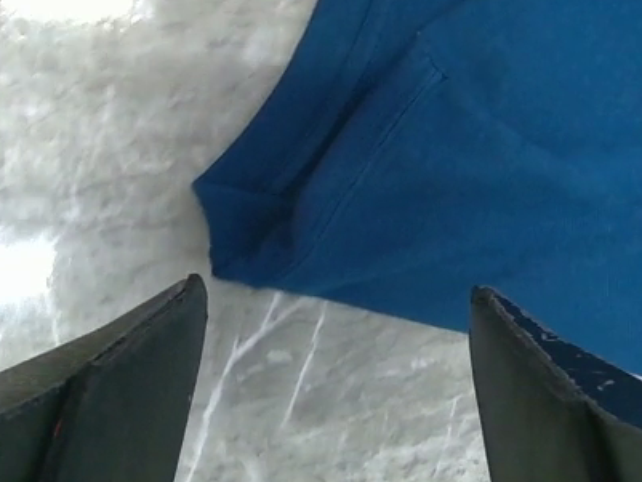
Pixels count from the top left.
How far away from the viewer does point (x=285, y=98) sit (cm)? Somewhere near 21.3 cm.
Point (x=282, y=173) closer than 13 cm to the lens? Nope
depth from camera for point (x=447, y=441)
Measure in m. Roughly 0.275 m from the viewpoint.
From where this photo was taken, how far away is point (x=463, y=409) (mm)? That's 273 mm.
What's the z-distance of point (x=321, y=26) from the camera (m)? It's 0.210 m away.
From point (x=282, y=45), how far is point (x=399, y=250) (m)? Around 0.081 m.
